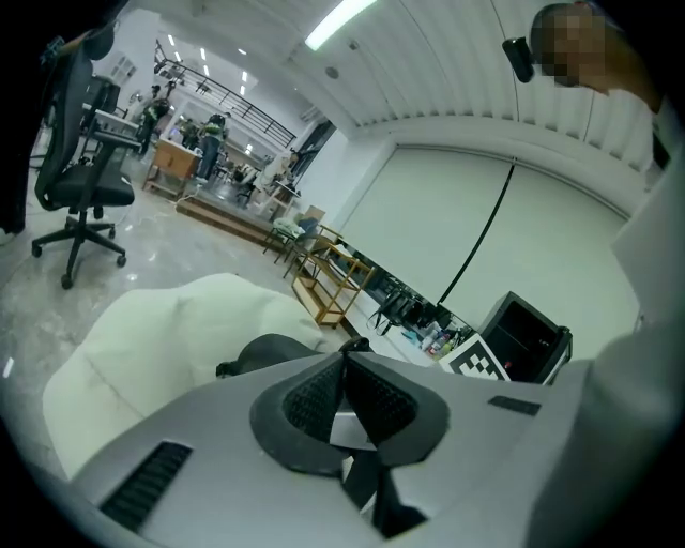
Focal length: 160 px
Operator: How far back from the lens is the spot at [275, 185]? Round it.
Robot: 283 centimetres
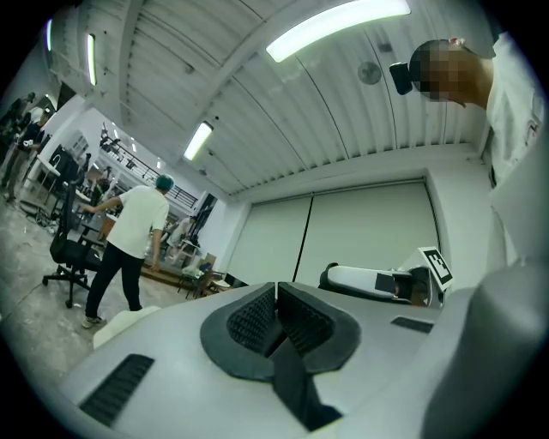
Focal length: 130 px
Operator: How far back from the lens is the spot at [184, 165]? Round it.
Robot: 302 centimetres
